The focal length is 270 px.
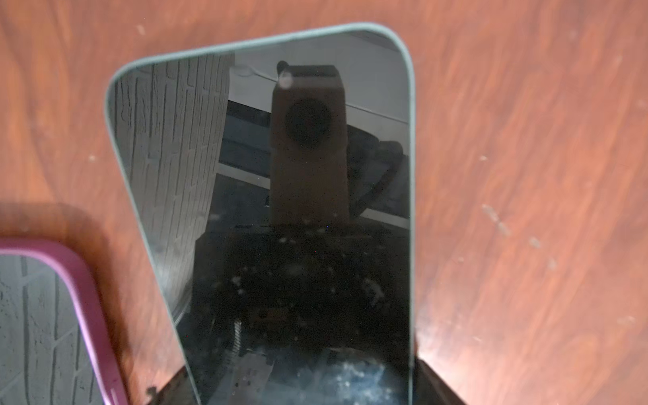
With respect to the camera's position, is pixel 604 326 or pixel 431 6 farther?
pixel 604 326

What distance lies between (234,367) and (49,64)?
3.66 inches

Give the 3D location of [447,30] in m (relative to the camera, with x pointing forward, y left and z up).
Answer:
(0.071, -0.031, 0.040)

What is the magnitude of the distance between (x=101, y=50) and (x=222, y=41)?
31 mm

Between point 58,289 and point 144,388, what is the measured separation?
45 mm

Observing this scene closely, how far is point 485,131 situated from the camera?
7.8 cm

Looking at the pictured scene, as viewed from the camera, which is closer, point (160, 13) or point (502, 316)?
point (160, 13)

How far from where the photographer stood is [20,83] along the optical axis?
0.066 meters

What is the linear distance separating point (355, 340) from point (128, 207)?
78mm

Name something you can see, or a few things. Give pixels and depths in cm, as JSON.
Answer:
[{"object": "pink-edged phone", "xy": [12, 344], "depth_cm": 8.4}, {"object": "pale-blue-edged phone", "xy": [261, 204], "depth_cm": 7.2}]

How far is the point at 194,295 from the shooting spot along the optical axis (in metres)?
0.076

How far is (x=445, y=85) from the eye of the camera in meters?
0.074

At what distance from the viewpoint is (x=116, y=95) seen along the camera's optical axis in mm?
67

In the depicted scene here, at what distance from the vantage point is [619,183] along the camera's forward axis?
8.4 centimetres

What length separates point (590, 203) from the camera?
8.5 cm

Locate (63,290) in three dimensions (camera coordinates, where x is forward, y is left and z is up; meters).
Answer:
(0.077, 0.082, -0.026)

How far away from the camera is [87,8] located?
2.52 inches
